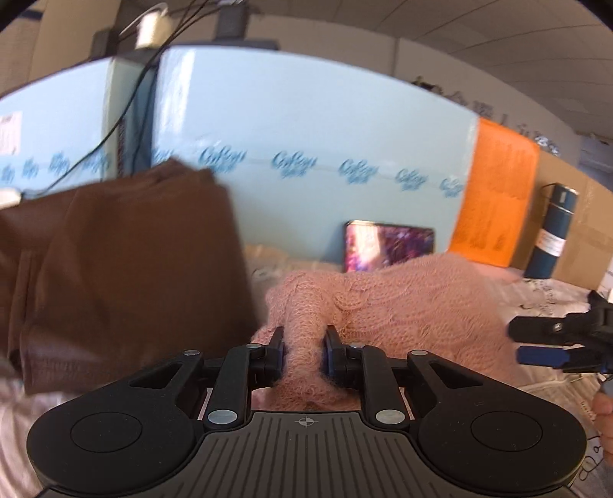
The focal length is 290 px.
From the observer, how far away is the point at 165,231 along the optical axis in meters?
0.221

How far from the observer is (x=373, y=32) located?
2.912 metres

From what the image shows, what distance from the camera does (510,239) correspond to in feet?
1.625

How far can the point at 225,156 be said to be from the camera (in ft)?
1.003

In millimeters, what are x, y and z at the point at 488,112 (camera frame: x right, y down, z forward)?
(2776, -2348, 3339)

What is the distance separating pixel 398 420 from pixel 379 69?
421.3 cm

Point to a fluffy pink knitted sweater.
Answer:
[391,303]

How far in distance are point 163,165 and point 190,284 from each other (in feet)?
0.540

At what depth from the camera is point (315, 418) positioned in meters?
0.061

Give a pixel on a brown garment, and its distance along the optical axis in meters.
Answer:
[127, 268], 0.191 meters

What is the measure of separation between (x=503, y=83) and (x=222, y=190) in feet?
16.656

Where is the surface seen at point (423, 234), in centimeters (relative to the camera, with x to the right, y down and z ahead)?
(17.7, -4.7, 41.8)

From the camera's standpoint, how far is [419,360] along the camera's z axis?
0.088 metres

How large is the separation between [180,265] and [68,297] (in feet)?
0.312

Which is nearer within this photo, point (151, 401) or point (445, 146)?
point (151, 401)

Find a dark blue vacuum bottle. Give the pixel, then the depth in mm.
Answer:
(551,230), 417 mm

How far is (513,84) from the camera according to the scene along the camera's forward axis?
9.883ft

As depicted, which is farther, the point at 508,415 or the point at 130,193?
the point at 130,193

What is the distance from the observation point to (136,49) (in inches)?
10.61

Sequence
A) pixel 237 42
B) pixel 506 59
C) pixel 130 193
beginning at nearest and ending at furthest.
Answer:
pixel 130 193, pixel 237 42, pixel 506 59
